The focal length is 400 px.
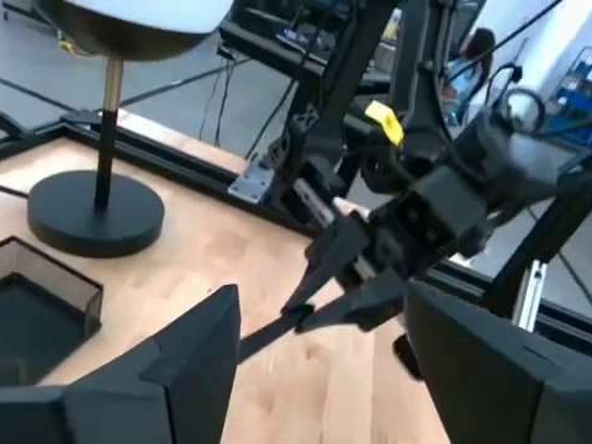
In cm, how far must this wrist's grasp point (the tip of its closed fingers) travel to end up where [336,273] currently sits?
16.2

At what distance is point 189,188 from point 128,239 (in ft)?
0.62

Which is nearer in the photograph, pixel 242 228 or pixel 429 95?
pixel 429 95

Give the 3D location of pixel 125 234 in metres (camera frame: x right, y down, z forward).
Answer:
(-0.193, 0.015, 0.443)

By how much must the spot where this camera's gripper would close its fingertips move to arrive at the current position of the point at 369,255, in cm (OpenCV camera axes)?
(4.7, 0.5, 18.4)

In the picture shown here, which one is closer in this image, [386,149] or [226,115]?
[386,149]

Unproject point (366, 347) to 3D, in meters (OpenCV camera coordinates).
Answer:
(0.082, 0.145, 0.463)

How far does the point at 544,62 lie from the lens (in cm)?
455.4

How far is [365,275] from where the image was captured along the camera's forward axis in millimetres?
294

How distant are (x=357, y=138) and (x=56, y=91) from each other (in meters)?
2.70

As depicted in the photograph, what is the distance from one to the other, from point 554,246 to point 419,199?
39.6cm

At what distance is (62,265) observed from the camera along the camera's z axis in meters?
0.34

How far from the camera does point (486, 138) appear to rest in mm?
283

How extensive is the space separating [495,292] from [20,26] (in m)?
4.64

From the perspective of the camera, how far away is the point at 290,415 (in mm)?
357

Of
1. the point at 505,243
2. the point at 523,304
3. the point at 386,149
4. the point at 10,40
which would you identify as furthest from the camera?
the point at 10,40

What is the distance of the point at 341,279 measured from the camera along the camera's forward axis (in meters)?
0.31

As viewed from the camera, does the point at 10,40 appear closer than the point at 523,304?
No

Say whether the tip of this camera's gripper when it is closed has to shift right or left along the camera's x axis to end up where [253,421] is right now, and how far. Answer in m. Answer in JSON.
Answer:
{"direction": "left", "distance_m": 0.043}

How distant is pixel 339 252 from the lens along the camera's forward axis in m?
0.28

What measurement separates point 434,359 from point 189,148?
69.0cm

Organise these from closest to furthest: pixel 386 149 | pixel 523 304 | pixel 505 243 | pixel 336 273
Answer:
pixel 336 273 → pixel 386 149 → pixel 523 304 → pixel 505 243

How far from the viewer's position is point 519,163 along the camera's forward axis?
27.8cm

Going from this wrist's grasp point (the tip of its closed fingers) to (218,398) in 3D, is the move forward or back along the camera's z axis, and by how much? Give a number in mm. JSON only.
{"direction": "back", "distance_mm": 27}

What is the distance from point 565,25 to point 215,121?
3914 millimetres

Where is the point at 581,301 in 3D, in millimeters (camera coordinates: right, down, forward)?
(1953, 546, 2763)

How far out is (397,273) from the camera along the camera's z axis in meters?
0.28
